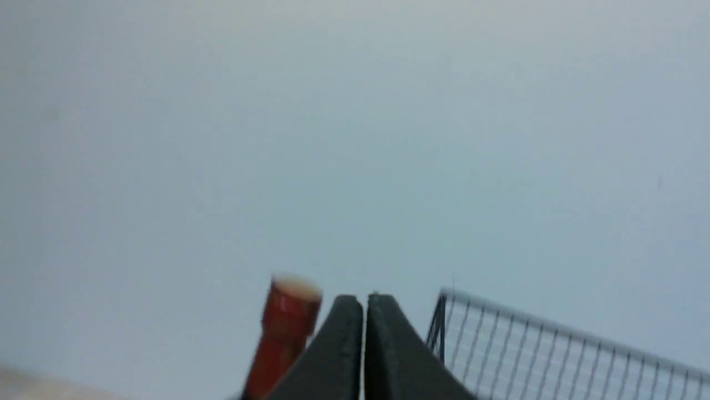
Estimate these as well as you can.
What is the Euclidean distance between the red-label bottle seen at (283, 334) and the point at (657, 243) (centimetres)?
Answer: Straight line: 51.1 centimetres.
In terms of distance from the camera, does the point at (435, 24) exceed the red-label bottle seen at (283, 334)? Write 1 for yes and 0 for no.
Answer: 1
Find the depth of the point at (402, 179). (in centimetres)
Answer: I'd say 58.4 centimetres.
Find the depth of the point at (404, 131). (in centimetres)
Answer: Maybe 57.7 centimetres.
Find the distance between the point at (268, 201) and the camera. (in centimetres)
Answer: About 58.3 centimetres.
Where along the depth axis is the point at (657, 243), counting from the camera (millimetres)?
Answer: It's 600 millimetres away.
